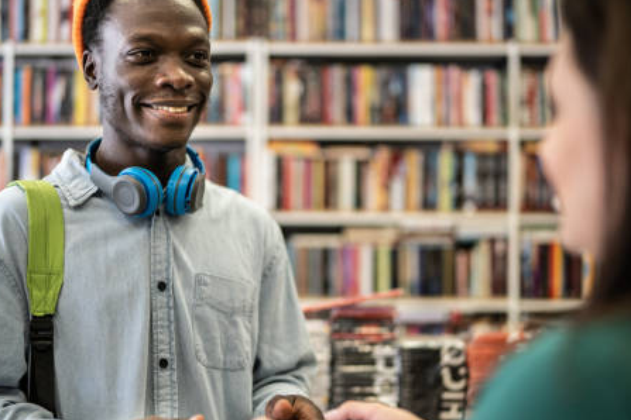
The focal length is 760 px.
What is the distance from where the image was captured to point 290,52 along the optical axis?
125 inches

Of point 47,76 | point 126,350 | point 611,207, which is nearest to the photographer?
point 611,207

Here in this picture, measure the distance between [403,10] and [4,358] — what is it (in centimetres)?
254

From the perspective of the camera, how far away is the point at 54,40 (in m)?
3.16

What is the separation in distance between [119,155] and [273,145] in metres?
1.95

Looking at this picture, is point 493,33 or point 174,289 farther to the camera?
point 493,33

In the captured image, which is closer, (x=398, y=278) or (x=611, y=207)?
(x=611, y=207)

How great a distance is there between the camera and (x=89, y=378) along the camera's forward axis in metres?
1.09

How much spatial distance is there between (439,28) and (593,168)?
2.84 metres

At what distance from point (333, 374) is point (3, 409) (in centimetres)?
92

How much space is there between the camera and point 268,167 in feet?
10.3

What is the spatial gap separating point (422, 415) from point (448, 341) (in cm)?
17

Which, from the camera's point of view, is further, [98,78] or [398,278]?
[398,278]

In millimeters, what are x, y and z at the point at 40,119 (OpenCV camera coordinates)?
(-1148, -380, 3150)

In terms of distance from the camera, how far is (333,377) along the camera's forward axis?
1.79 metres

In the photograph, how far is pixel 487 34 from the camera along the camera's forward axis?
127 inches

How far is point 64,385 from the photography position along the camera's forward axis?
3.54 ft

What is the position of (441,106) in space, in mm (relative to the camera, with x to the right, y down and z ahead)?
(528, -436, 3209)

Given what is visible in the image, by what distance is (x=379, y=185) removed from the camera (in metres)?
3.18

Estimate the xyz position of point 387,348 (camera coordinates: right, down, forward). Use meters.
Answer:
(0.17, 0.33, 1.79)

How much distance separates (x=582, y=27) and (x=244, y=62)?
9.59ft

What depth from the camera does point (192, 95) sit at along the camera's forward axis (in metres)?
1.23

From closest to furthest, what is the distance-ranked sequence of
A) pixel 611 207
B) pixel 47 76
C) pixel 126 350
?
pixel 611 207
pixel 126 350
pixel 47 76
